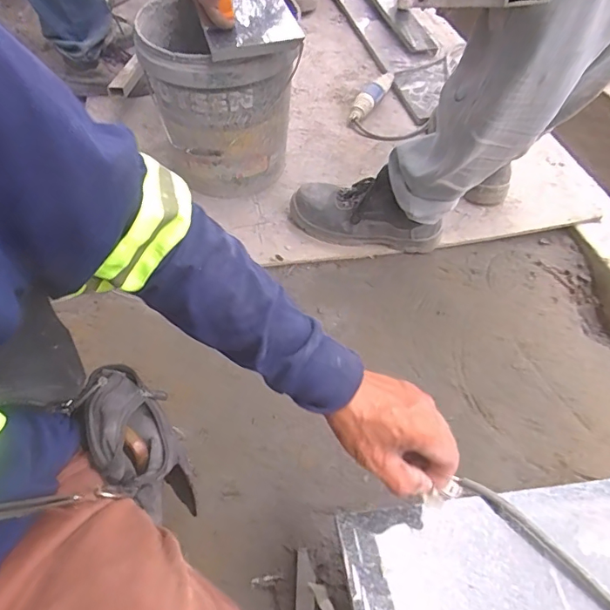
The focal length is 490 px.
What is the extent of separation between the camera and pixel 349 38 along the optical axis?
1464 mm

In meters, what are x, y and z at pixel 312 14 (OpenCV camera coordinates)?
(0.018, -0.948, 1.551)

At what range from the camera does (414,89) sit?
124.7cm

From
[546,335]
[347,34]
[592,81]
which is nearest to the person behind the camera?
[592,81]

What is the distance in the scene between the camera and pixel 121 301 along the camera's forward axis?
0.873m

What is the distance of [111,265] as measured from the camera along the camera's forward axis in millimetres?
356

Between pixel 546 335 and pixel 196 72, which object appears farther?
pixel 546 335

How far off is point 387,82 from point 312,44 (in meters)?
0.347

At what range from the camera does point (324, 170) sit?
1084 mm

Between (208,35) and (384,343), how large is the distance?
1.929 feet

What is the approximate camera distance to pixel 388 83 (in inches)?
49.03

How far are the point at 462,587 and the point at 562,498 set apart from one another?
0.137 meters

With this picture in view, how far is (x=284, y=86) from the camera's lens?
0.898 metres

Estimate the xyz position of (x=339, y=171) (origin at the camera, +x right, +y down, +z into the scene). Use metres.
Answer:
(0.071, -0.299, 1.076)

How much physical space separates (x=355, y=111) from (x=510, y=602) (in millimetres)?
1022

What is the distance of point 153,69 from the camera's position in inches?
32.15

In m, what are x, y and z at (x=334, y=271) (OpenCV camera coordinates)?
(0.051, -0.067, 0.938)

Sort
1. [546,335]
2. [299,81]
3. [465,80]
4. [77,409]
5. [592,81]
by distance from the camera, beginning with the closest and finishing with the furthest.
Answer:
[77,409] → [465,80] → [592,81] → [546,335] → [299,81]

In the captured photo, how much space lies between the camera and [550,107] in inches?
24.49

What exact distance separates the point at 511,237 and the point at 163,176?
81.4cm

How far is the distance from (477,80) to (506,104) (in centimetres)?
7.4

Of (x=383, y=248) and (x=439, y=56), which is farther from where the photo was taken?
(x=439, y=56)

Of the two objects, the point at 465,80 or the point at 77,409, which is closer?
the point at 77,409
